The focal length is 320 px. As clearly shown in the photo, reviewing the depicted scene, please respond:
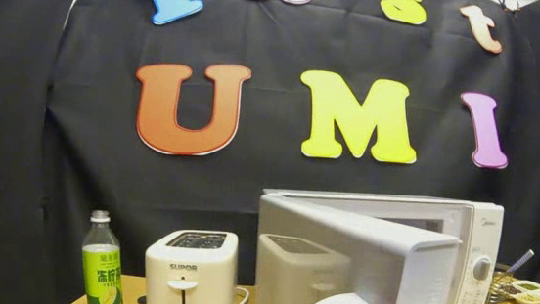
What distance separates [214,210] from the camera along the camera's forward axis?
76.0cm

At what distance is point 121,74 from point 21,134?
1.113 ft

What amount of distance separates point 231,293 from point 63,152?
672 millimetres

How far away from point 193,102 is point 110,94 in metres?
0.24

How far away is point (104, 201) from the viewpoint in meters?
0.73

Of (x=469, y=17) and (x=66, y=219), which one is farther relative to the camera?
(x=469, y=17)

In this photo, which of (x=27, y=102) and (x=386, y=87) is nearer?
(x=27, y=102)

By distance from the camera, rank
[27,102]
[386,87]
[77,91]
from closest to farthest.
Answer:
[27,102], [77,91], [386,87]

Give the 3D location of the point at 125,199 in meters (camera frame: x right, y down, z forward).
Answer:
(-0.371, 0.128, 0.733)

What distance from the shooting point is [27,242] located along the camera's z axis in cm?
58.7

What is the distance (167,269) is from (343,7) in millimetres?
1029

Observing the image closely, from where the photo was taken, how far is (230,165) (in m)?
0.79

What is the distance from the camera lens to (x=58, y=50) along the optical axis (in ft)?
2.54

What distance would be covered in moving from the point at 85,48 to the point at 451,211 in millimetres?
1042

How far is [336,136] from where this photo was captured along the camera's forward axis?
0.85m

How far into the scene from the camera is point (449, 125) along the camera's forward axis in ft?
2.88

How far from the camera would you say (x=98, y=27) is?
82.7 centimetres

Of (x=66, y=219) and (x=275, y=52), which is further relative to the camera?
(x=275, y=52)

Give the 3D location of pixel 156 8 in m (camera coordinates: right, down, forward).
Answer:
(-0.351, -0.554, 0.878)

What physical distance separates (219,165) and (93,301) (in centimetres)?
49.4

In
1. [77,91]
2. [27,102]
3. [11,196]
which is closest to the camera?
[11,196]

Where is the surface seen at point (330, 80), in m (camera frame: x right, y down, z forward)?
(0.175, -0.242, 0.889)

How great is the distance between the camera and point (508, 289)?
0.52m
